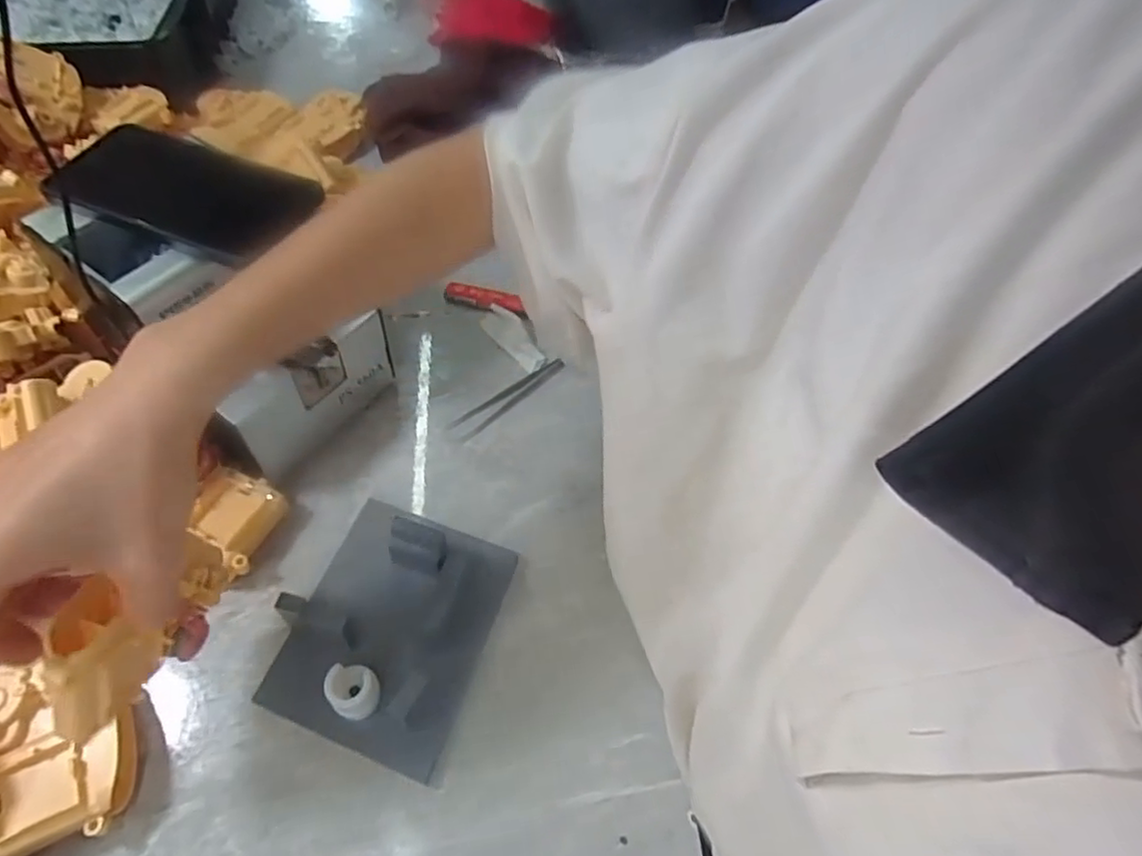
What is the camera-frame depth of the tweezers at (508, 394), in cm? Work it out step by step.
Opposite edges: (458, 431), (561, 360)
True size across the line of sight: about 9.5 cm
Apparent size = sqrt((561 - 458)^2 + (431 - 360)^2) = 125 px
Focal length: about 650 px
Depth = focal length * true size / apparent size = 650 * 9.5 / 125 = 49.4 cm
